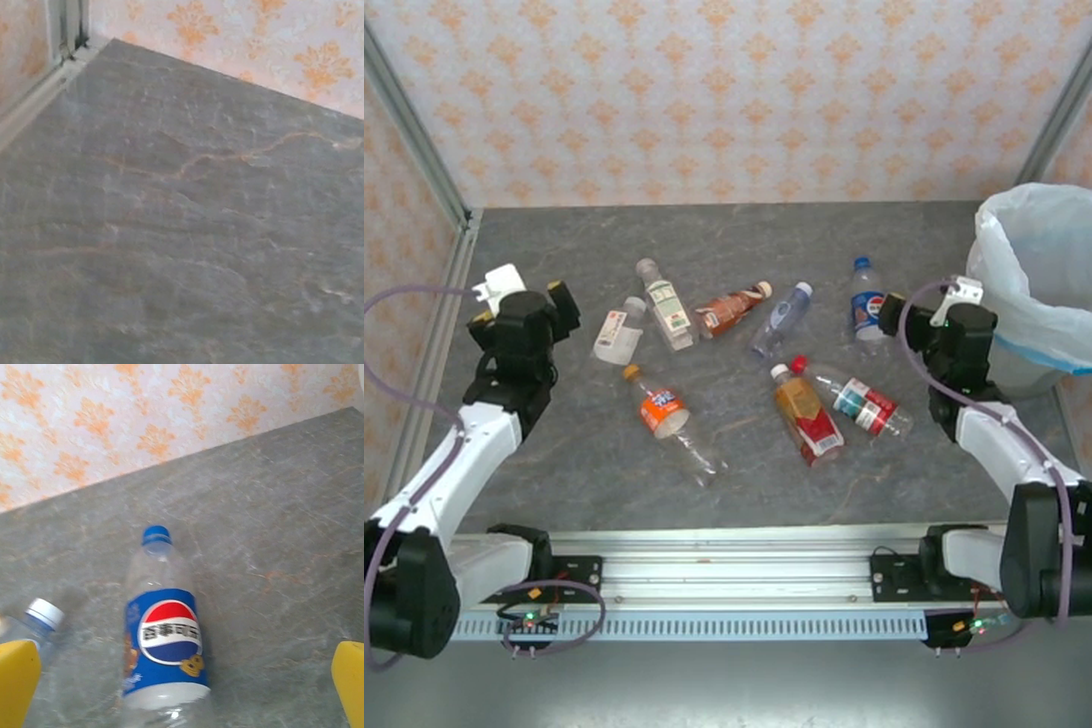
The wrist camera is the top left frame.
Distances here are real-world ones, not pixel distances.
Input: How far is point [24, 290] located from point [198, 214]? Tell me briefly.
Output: 14.2 centimetres
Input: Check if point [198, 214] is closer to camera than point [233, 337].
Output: no
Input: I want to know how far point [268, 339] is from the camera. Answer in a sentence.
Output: Its depth is about 32.1 centimetres.
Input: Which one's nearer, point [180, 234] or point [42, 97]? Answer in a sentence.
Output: The nearer one is point [180, 234].
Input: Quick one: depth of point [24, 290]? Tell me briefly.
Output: About 32.0 centimetres.
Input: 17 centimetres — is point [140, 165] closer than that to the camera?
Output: no
